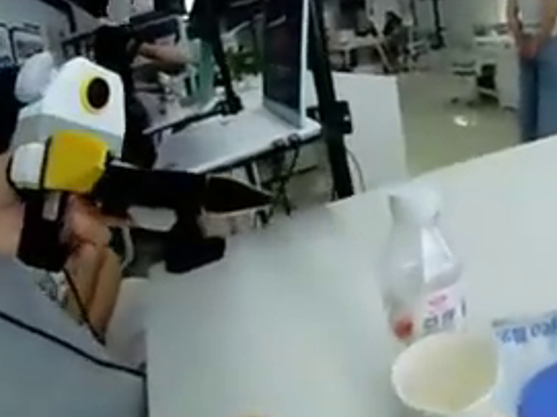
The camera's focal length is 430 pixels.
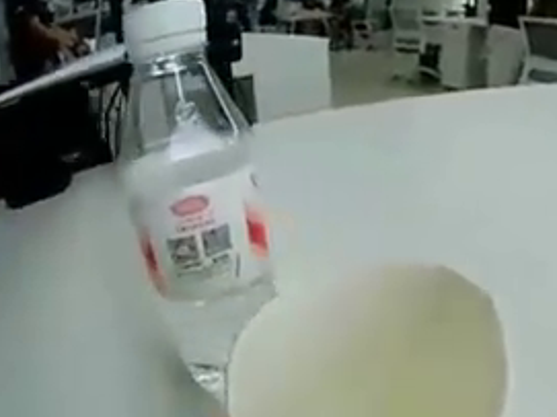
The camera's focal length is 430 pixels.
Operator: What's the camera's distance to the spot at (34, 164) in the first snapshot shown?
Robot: Approximately 0.201 metres.
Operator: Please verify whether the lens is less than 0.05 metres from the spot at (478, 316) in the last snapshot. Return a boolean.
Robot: False
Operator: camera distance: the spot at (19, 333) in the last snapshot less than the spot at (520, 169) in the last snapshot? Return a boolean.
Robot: True
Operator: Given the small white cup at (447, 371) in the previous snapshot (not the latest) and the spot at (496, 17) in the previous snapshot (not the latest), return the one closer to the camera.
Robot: The small white cup at (447, 371) in the previous snapshot (not the latest).
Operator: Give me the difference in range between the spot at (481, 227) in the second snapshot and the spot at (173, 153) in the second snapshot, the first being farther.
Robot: Approximately 0.155 metres.
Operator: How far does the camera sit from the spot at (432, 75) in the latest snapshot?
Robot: Approximately 4.194 metres.
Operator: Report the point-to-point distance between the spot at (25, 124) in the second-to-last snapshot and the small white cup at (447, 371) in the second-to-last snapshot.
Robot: Approximately 0.329 metres.
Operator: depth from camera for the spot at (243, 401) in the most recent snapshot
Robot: Approximately 0.087 metres.
